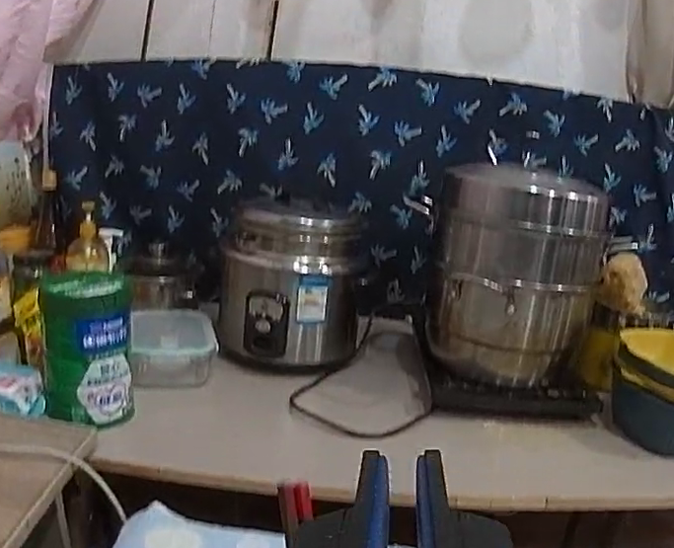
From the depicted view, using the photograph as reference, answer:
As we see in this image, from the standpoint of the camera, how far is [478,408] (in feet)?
2.921

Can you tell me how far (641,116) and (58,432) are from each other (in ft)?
3.941

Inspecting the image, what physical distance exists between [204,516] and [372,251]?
0.681 m

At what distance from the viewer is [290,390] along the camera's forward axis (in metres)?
0.930

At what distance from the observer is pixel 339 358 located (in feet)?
3.352

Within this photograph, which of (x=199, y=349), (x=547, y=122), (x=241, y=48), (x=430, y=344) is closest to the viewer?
(x=199, y=349)

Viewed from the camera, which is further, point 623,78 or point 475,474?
point 623,78

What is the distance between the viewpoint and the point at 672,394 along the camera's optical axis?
2.488 ft

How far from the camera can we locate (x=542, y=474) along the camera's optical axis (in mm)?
736

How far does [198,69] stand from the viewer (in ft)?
3.774

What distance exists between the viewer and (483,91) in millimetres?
1139

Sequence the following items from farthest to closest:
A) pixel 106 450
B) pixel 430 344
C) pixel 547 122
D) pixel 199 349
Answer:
pixel 547 122 > pixel 430 344 > pixel 199 349 > pixel 106 450

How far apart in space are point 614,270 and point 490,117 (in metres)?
0.389

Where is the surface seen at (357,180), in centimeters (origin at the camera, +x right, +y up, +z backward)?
(3.9, 18.5, -118.9)

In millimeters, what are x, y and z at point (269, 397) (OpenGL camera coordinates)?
(-103, -184, -898)

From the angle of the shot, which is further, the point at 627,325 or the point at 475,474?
the point at 627,325

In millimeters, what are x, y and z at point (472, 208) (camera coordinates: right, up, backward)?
(197, 97, -873)

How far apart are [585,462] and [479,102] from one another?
71.4 cm

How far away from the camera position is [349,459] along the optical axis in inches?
29.22

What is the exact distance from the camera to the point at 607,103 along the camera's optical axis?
3.735ft

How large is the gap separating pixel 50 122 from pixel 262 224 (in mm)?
613

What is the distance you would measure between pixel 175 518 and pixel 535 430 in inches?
21.22

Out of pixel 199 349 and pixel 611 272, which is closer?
pixel 199 349
